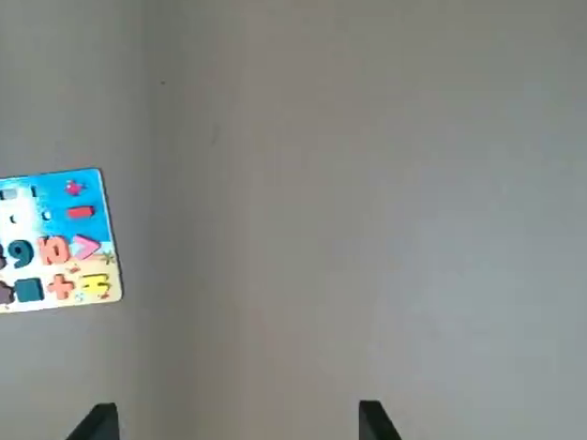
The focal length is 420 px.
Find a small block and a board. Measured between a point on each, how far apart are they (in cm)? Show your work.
Small block: pixel (29, 288), depth ~ 56.0 cm
Board: pixel (17, 243), depth ~ 54.9 cm
Offset in the image plane ~ 6.1 cm
Depth offset = 56.0 - 54.9 = 1.1 cm
Distance = sqrt(offset in the image plane**2 + depth offset**2) = sqrt(6.1**2 + 1.1**2) = 6.2 cm
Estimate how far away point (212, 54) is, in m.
0.50
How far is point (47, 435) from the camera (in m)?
0.61
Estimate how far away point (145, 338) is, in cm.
57.8
